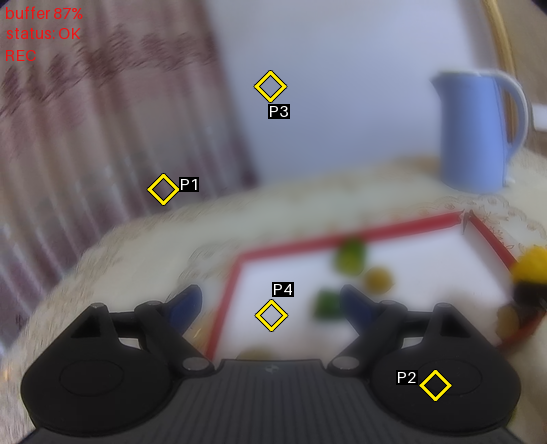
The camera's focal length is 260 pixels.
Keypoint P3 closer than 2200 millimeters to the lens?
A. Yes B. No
A. Yes
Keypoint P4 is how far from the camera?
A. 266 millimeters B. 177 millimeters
A. 266 millimeters
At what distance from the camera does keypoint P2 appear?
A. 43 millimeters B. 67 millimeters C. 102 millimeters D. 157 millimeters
A. 43 millimeters
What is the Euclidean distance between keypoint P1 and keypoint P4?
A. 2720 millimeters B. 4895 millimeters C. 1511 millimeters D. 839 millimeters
D. 839 millimeters
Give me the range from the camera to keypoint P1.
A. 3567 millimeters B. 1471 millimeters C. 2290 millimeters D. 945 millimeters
D. 945 millimeters
